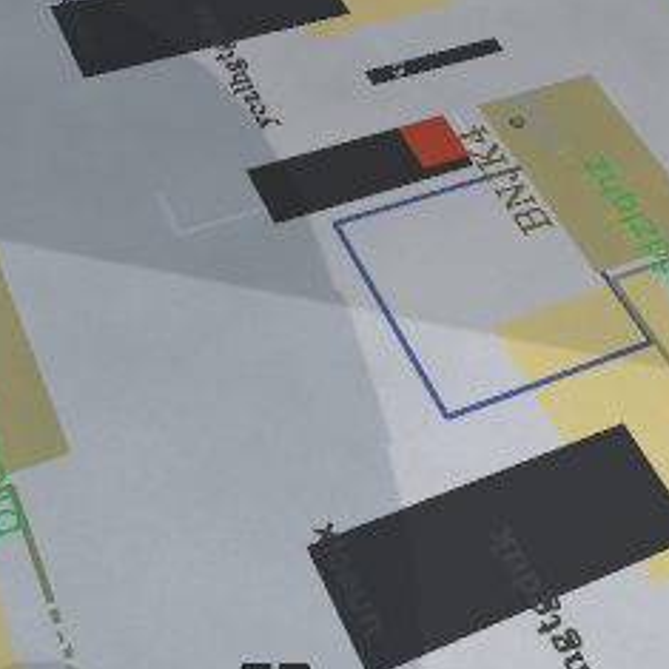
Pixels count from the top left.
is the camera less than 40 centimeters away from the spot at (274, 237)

Yes

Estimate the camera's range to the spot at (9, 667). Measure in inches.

4.8 inches

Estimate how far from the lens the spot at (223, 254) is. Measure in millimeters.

162 millimeters

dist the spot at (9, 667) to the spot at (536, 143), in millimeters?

125 millimeters

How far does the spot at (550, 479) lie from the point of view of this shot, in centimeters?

14.8 centimeters

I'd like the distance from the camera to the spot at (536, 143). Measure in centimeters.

18.5 centimeters

